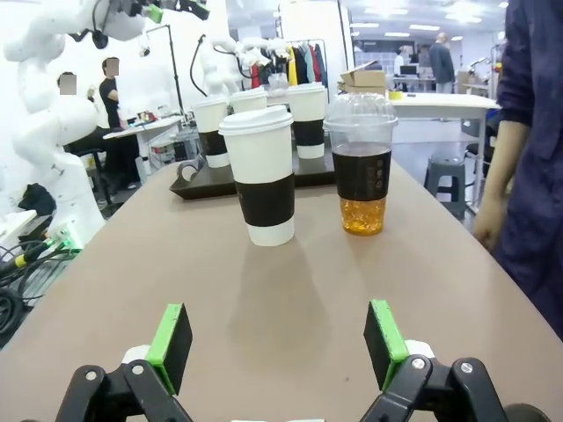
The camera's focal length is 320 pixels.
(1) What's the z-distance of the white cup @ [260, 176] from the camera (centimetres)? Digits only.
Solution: 36.2
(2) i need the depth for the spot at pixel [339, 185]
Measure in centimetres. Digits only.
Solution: 39.7
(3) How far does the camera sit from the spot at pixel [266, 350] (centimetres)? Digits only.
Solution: 25.8
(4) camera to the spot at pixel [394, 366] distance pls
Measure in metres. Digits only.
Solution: 0.098
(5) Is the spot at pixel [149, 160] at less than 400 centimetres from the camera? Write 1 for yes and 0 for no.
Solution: 1
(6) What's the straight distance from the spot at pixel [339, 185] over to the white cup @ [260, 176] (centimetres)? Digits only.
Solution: 10.3
